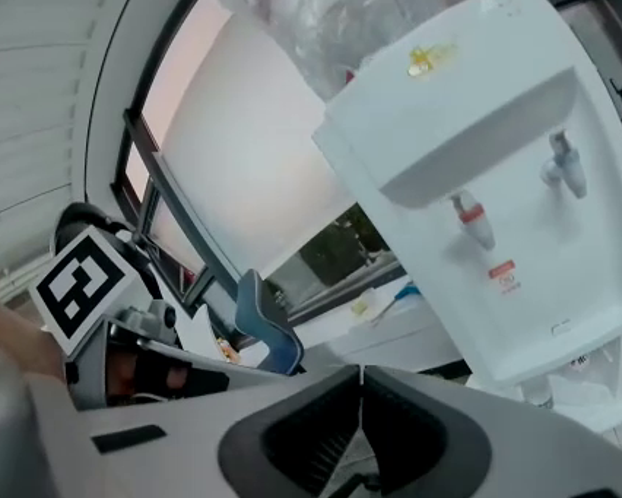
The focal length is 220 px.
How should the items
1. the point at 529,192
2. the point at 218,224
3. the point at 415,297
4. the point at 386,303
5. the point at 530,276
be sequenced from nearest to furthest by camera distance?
the point at 529,192 < the point at 530,276 < the point at 415,297 < the point at 386,303 < the point at 218,224

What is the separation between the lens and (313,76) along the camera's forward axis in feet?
0.981

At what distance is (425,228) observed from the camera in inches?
8.85

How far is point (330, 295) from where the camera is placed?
49.34 inches

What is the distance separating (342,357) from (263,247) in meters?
0.803

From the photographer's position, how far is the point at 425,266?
22.9cm

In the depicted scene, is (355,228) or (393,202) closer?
(393,202)

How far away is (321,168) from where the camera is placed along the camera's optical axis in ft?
3.286

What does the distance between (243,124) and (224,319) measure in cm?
160.9

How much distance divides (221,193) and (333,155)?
1303 millimetres

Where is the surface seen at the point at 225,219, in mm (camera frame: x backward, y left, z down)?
(-1440, 552, -188)

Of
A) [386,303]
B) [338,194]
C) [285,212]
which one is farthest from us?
[285,212]

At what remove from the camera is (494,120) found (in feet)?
0.470

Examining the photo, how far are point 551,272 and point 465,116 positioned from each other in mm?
217

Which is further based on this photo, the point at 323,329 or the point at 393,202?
the point at 323,329

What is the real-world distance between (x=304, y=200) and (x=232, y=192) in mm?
484

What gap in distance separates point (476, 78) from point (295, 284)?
144.1 cm

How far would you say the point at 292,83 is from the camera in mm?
894

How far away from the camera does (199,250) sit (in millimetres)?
1551

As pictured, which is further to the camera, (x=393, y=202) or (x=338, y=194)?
(x=338, y=194)

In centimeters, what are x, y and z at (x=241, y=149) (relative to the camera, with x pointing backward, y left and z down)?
(-116.5, 38.5, -52.8)

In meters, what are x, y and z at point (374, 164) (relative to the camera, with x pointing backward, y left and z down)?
(-0.208, -0.060, -0.086)

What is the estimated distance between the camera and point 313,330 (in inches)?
44.12
